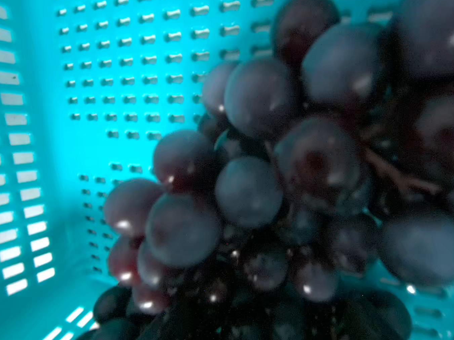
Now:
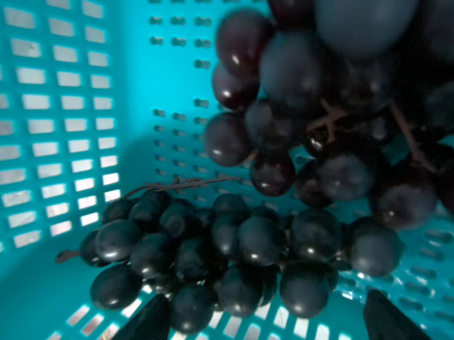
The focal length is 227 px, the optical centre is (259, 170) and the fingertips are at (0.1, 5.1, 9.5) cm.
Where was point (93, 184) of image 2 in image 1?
[19, 252]
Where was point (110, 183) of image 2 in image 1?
[40, 248]
